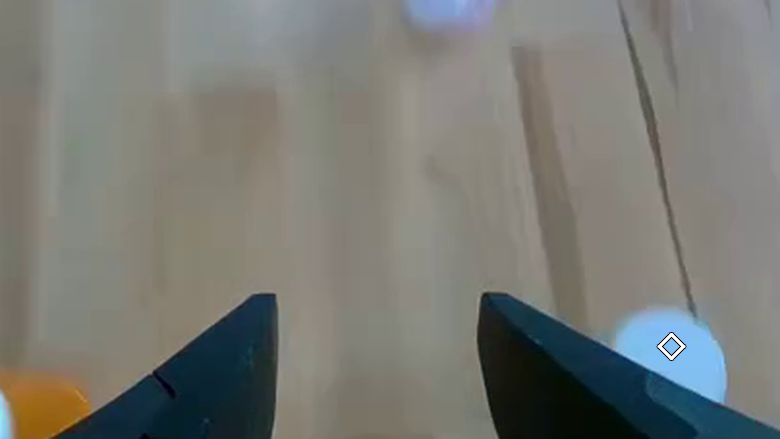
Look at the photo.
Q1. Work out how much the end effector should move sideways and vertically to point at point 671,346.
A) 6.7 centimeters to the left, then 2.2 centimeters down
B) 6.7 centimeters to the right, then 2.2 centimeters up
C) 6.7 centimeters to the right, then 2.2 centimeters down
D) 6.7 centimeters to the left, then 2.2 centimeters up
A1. C

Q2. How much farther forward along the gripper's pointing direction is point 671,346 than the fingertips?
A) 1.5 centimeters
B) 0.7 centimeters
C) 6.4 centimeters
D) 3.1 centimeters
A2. D

